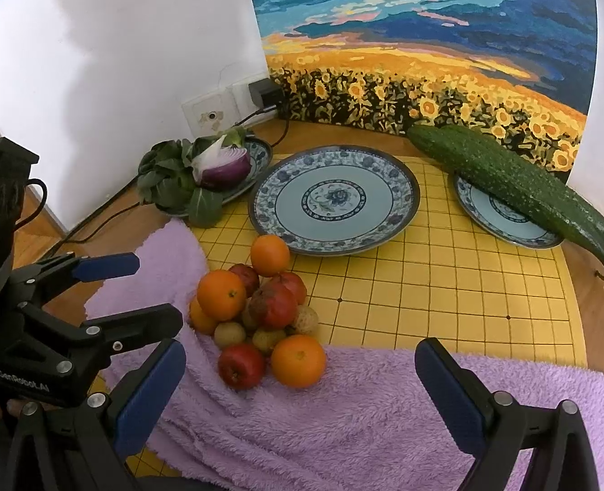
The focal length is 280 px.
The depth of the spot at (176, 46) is 0.33 metres.
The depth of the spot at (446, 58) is 0.25 metres.
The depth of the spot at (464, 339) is 0.17 metres.
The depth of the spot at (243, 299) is 0.19 metres.
